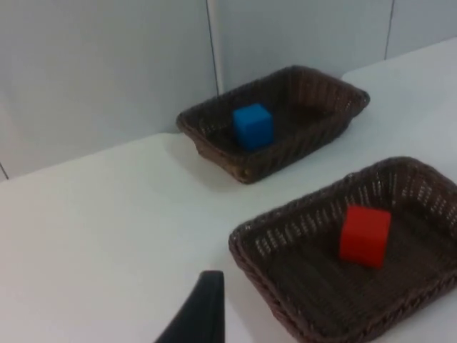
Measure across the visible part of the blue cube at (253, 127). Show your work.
Physical size ≈ 6.5 cm
Opposite edges: (235, 132), (272, 122)
Size in pixels = √((272 − 235)² + (132 − 122)²) = 38 px
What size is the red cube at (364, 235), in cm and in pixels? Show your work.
Physical size ≈ 6.6 cm
Opposite edges: (359, 263), (369, 209)
Size in pixels = √((369 − 359)² + (263 − 209)²) = 55 px
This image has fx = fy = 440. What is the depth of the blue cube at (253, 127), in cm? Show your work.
Depth = focal length × physical size ÷ size in pixels = 440 × 6.5 ÷ 38 = 75.3 cm
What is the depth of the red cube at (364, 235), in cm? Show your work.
Depth = focal length × physical size ÷ size in pixels = 440 × 6.6 ÷ 55 = 52.8 cm
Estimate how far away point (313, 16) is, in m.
0.836
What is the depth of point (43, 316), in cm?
52.8
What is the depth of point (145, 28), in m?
0.708
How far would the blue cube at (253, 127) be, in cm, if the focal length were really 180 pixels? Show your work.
Depth = focal length × physical size ÷ size in pixels = 180 × 6.5 ÷ 38 = 30.8 cm
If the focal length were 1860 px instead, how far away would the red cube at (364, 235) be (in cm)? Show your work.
Depth = focal length × physical size ÷ size in pixels = 1860 × 6.6 ÷ 55 = 223.2 cm
